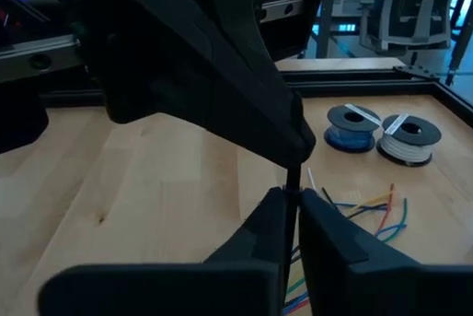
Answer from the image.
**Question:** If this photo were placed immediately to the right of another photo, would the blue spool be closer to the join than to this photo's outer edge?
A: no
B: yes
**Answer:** A

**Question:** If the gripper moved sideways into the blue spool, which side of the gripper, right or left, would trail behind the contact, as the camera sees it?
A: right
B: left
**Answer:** B

